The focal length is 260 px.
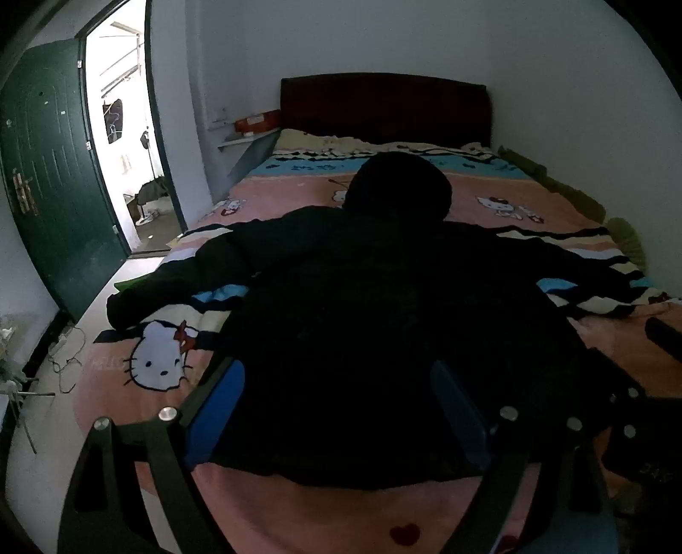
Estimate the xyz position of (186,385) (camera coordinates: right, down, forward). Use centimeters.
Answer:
(-20.7, 13.5, 29.8)

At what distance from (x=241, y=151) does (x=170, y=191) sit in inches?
19.96

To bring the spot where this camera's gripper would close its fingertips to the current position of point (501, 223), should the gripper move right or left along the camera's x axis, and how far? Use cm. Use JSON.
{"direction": "right", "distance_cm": 51.0}

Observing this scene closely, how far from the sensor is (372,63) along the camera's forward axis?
1.290m

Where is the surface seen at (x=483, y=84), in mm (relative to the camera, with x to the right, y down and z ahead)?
(1057, -1473, 1238)

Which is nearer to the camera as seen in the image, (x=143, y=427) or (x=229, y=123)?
(x=143, y=427)

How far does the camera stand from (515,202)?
0.821 m

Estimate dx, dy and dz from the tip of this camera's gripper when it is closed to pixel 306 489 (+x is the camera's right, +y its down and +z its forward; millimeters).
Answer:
(-31, 168, 73)

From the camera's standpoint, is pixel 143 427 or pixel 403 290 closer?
pixel 143 427

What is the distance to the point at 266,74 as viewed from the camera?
4.480 ft

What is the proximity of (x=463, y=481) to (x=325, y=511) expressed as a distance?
140 millimetres

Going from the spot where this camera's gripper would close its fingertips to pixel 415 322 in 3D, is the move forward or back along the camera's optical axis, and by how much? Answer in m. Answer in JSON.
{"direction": "forward", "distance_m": 0.188}

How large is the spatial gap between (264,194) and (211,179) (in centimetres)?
67.8

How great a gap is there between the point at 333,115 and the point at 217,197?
92.8cm

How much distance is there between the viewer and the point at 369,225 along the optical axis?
577 mm

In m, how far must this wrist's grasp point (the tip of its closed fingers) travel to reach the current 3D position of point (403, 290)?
0.271

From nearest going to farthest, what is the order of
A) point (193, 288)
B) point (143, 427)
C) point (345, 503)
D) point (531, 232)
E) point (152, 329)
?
point (143, 427) → point (345, 503) → point (152, 329) → point (193, 288) → point (531, 232)

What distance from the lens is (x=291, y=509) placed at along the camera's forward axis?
18.6cm

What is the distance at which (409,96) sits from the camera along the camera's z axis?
134.7 cm

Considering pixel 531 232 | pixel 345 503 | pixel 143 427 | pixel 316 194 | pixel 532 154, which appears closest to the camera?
pixel 143 427

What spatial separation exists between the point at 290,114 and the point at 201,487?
192.3cm

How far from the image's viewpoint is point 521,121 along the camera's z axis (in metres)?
1.017

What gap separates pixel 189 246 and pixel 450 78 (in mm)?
1926

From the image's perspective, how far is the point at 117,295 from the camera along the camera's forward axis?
1.263 feet

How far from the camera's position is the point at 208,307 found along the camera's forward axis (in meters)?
0.427

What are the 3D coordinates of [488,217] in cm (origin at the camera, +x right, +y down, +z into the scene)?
(48.4, -22.6, 71.8)

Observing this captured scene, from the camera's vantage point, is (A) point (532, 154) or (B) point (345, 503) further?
(A) point (532, 154)
